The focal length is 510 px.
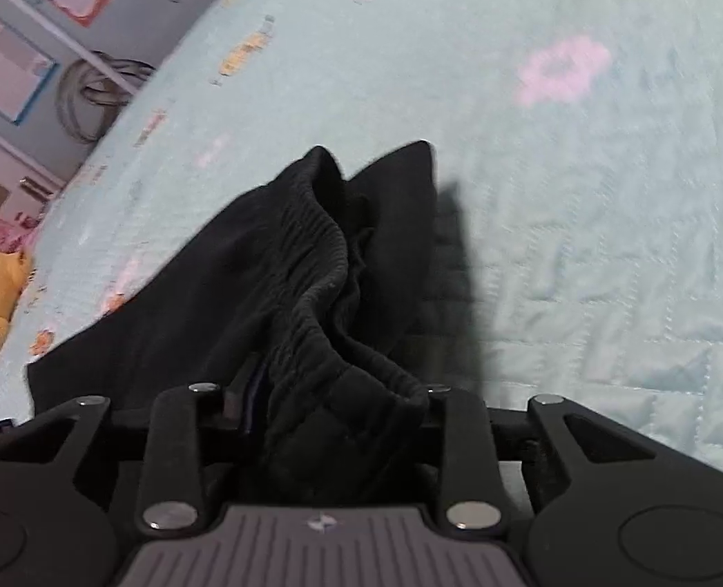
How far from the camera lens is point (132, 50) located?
205.6 cm

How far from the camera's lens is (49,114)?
2.11m

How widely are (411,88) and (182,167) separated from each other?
1.301 feet

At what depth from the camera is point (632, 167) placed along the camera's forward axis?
0.18 m

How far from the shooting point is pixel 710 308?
136 mm

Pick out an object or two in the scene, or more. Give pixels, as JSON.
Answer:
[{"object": "ribbed elastic waistband", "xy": [315, 276]}]

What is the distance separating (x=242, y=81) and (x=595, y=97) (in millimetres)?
542

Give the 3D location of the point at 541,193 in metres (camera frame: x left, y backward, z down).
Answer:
(-0.078, -0.208, -0.041)

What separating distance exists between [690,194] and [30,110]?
107.98 inches

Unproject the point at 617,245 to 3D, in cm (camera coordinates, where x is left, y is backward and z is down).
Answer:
(-9.4, -17.1, -1.6)

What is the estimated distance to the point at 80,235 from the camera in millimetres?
927

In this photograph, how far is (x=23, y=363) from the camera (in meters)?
0.79

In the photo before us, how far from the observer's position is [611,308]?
163 mm

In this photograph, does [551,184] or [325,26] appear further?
[325,26]

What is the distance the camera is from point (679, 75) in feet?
0.58

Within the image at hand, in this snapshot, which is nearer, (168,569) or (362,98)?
(168,569)

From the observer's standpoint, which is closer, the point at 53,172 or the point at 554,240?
the point at 554,240

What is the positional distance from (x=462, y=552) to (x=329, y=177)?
16.5cm
